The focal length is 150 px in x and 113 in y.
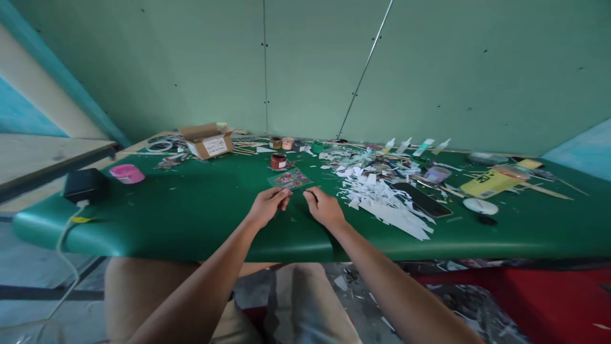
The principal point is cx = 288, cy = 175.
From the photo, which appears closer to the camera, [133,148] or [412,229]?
[412,229]

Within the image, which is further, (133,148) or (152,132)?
(152,132)

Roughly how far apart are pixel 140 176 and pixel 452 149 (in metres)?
1.423

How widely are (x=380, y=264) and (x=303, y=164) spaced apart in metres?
0.424

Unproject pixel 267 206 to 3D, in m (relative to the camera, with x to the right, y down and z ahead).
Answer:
(-0.043, 0.086, 0.323)

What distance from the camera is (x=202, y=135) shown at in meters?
0.578

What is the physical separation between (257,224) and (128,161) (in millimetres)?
561

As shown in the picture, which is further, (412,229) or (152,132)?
(152,132)

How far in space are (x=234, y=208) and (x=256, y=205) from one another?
4.26 inches

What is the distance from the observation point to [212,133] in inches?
23.17

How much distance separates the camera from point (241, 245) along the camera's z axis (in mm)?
266

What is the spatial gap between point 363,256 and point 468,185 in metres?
0.493

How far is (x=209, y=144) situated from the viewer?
53.9cm

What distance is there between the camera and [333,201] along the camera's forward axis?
1.087ft

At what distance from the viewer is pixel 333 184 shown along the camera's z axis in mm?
495

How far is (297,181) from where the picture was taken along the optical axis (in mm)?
490

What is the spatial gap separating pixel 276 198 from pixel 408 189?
44.7 centimetres

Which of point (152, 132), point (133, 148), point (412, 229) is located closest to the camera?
point (412, 229)

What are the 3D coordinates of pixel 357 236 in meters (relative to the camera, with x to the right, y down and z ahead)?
(0.139, 0.162, 0.307)

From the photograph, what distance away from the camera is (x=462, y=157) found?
2.521 feet

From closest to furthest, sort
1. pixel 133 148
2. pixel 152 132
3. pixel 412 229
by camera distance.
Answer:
pixel 412 229
pixel 133 148
pixel 152 132

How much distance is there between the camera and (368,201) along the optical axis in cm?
43.4

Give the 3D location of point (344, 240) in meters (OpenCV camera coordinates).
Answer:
(0.110, 0.166, 0.299)
